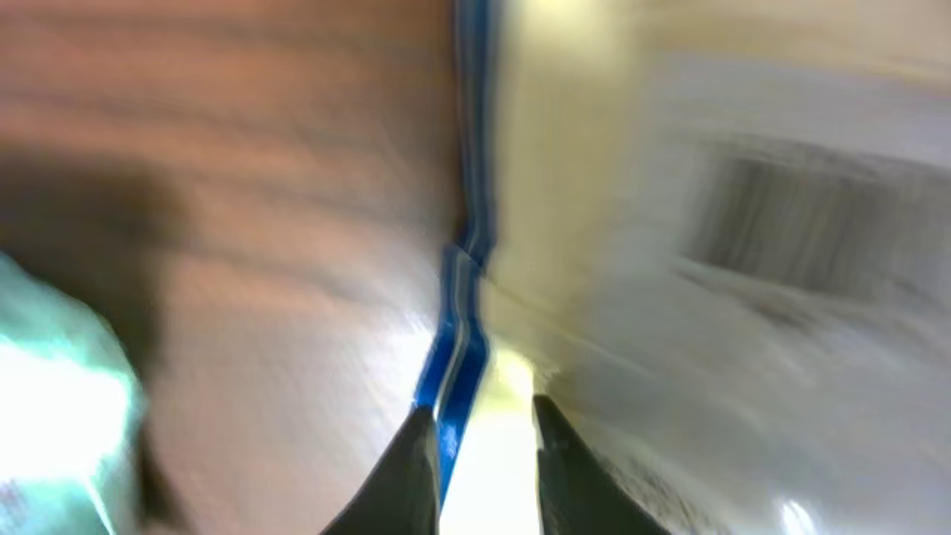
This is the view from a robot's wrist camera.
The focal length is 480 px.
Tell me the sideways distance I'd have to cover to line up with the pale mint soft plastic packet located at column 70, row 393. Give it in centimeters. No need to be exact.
To line the gripper up with the pale mint soft plastic packet located at column 70, row 393, it needs to move 8 cm to the left.
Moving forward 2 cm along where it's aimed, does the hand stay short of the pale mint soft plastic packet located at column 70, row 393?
no
